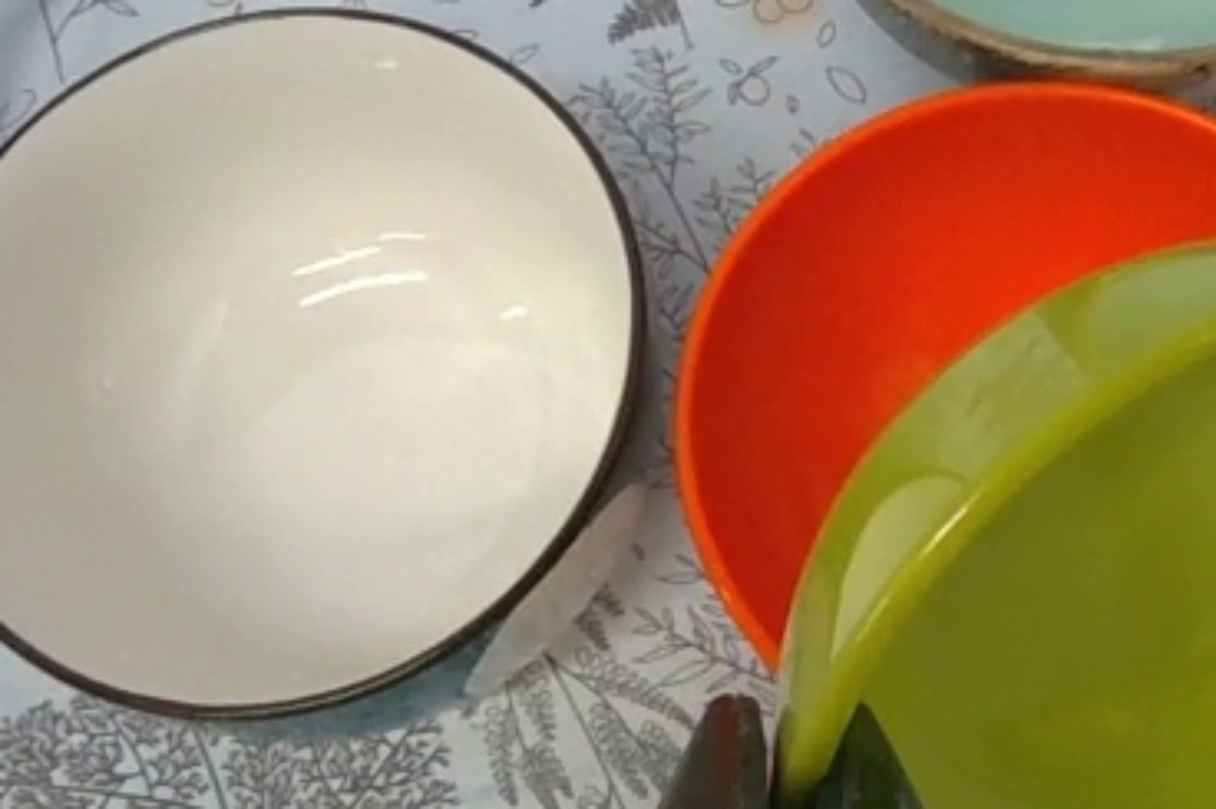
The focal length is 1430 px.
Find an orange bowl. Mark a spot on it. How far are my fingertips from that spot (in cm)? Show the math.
Where the fingertips would meet: at (795, 730), depth ≈ 14.9 cm
Orange bowl: at (893, 288), depth ≈ 24.5 cm
Forward = object depth − fingertip depth = 24.5 − 14.9 = 9.6 cm
Right of the fingertips ≈ 1.6 cm
Down from the fingertips ≈ -6.4 cm
Total distance = √(forward² + right² + down²) = √(9.6² + 1.6² + (-6.4)²) = 11.6 cm
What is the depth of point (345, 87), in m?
0.23
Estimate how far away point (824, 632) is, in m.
0.12
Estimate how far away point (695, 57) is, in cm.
29.5
